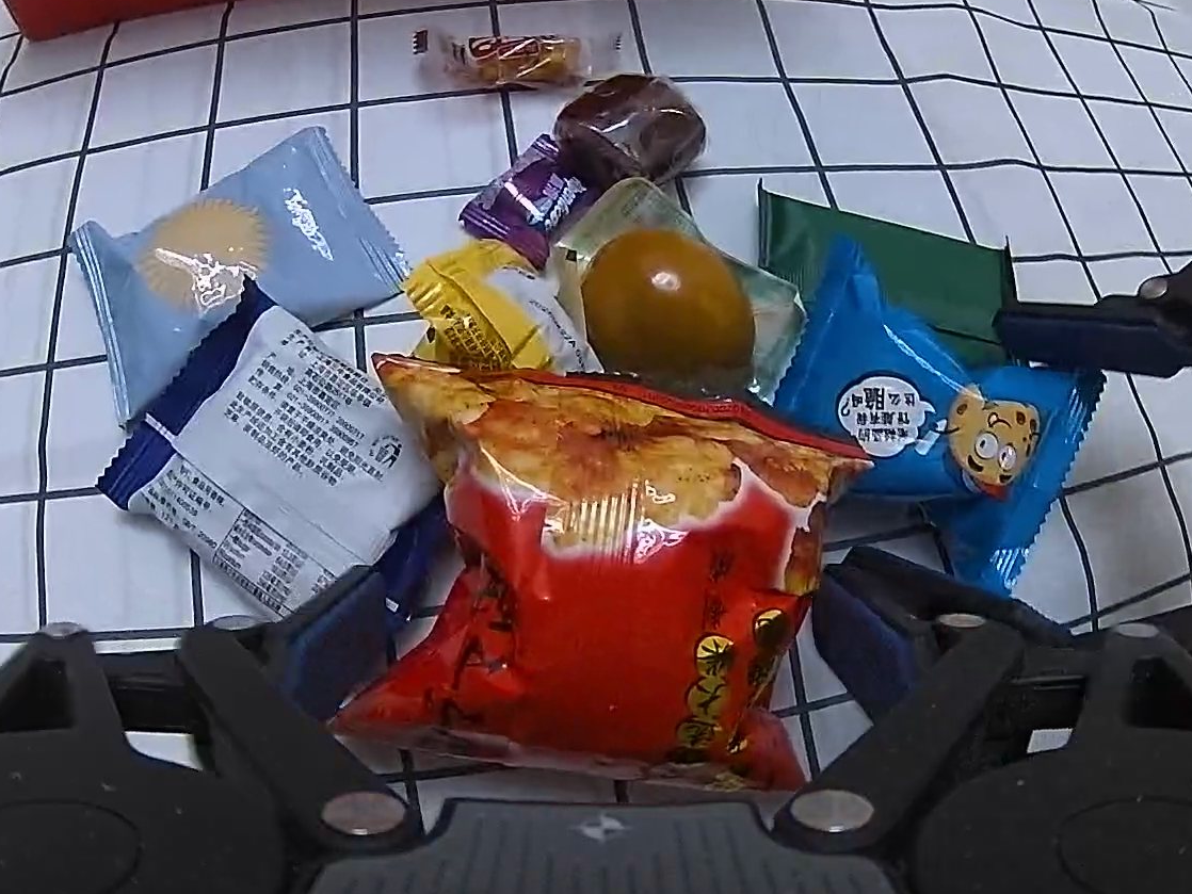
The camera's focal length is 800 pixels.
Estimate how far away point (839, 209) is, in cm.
23.7
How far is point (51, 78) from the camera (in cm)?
22.7
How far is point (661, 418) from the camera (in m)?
0.14
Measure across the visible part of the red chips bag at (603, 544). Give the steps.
Physical size: about 7.0 cm
Edges: (576, 768), (624, 382)
Size in the image = sqrt((624 - 576)^2 + (768 - 382)^2) = 389 px
